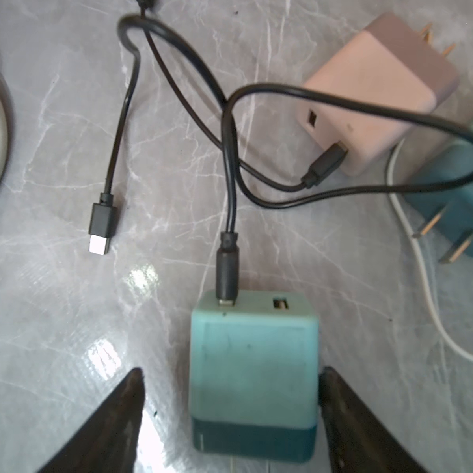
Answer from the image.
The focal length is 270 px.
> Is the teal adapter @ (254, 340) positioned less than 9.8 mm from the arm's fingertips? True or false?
False.
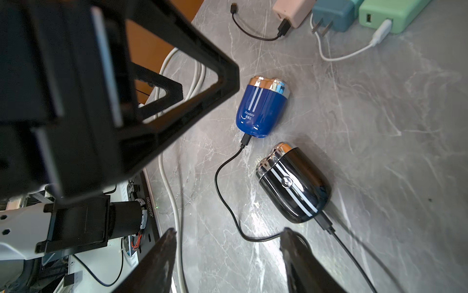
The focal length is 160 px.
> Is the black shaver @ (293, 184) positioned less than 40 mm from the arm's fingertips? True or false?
False.
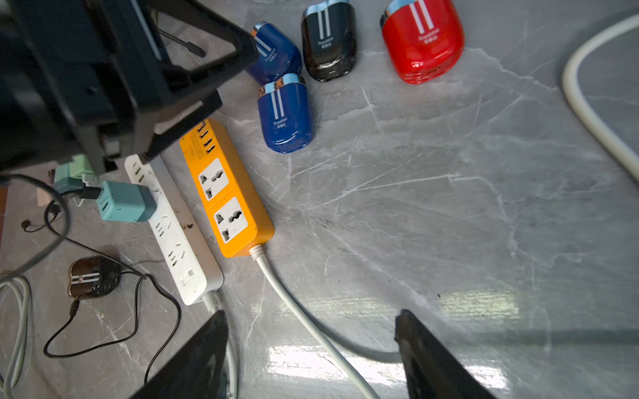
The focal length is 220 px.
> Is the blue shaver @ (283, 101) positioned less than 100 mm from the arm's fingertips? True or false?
False.
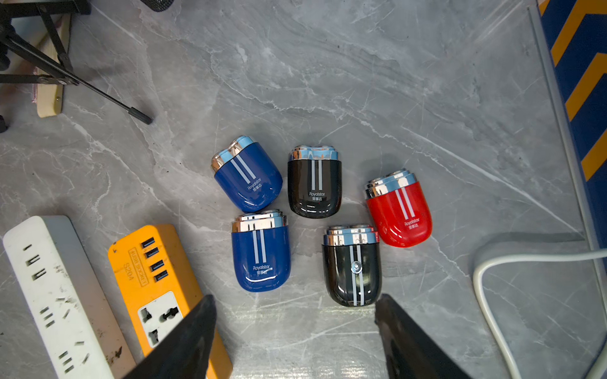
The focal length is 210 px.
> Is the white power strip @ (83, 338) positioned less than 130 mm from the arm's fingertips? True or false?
False.
